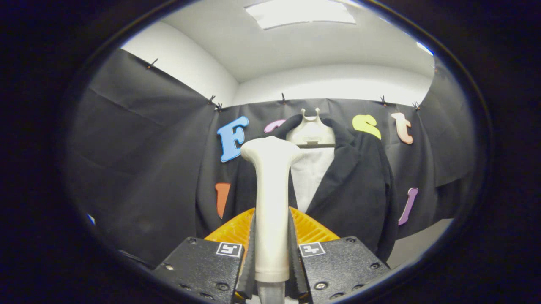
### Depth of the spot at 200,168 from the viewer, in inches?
31.6 in

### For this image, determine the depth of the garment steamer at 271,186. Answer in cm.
13.1 cm

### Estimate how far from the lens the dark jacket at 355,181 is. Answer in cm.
24.8 cm

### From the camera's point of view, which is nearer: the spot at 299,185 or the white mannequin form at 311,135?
The spot at 299,185

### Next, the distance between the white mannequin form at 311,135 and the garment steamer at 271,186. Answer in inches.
10.2 in

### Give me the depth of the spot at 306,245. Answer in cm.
6.2 cm

